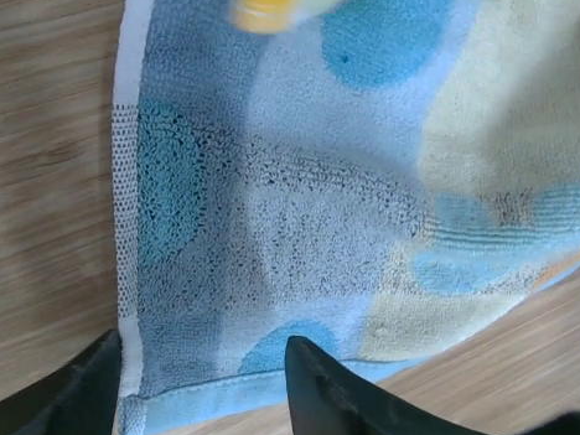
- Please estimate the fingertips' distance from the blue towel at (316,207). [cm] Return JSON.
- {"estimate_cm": 5.4}
